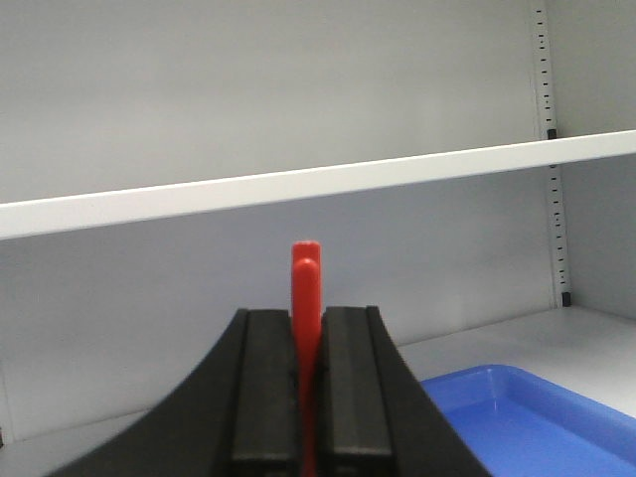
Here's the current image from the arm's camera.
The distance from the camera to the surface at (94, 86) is 60.6 cm.
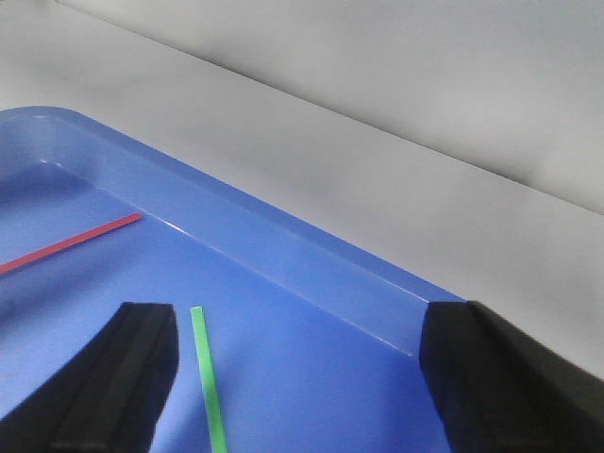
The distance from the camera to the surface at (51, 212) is 27.9 cm.
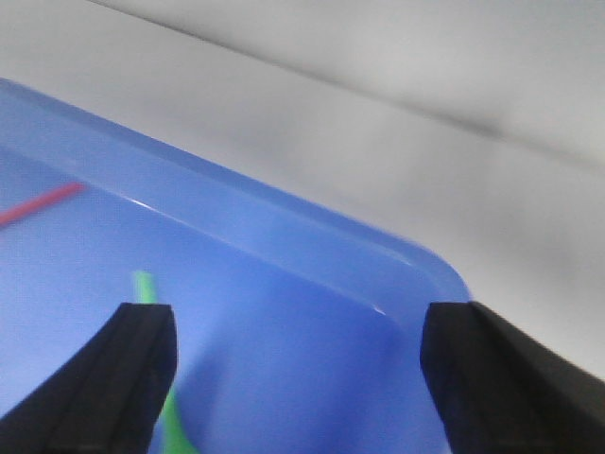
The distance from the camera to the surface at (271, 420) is 18.8 cm.
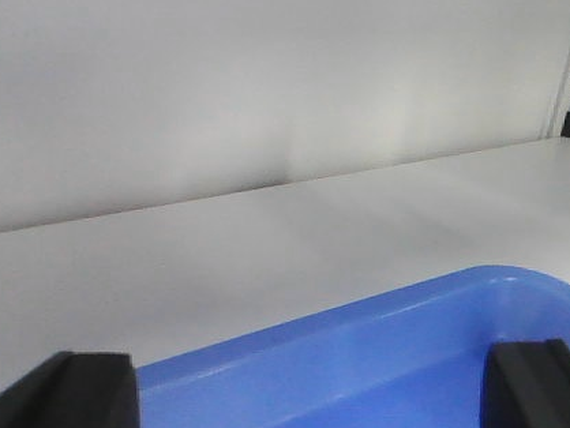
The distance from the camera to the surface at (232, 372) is 25.5 cm.
